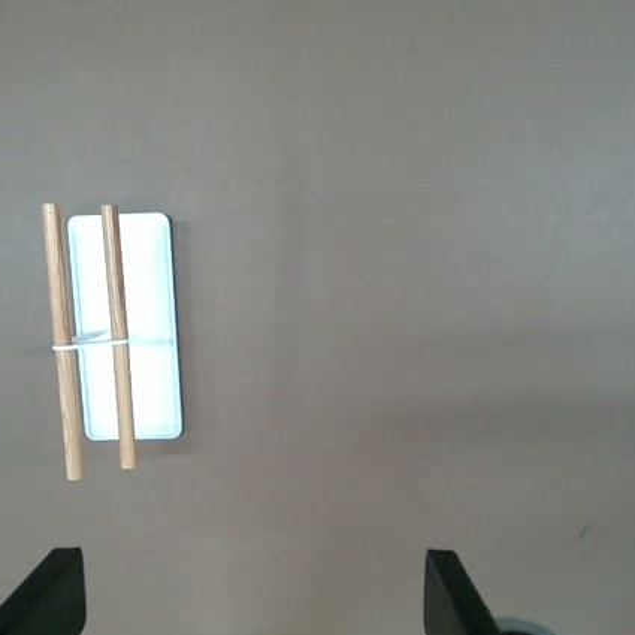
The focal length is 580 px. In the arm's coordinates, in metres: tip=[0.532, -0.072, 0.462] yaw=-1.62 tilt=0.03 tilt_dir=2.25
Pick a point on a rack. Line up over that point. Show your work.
Rack: at (123, 336)
Spot straight below the gripper: (292, 375)
Error right in the picture: about -0.149 m
Error up in the picture: about 0.051 m
Picture right, in the arm's axes = (cos(yaw), sin(yaw)) = (cos(-1.62), sin(-1.62)) = (-0.049, -0.999)
Picture up, in the arm's axes = (-sin(yaw), cos(yaw)) = (0.999, -0.049)
Move = error right * picture right + error up * picture up = -0.149 * (-0.049, -0.999) + 0.051 * (0.999, -0.049) = (0.058, 0.146) m
Goal = tip + move = (0.532, -0.072) + (0.058, 0.146) = (0.590, 0.074) m
Distance to move = sqrt(0.058^2 + 0.146^2) = 0.157 m
Lined up before the move (within 0.02 m)? 0.157 >= 0.02, so no
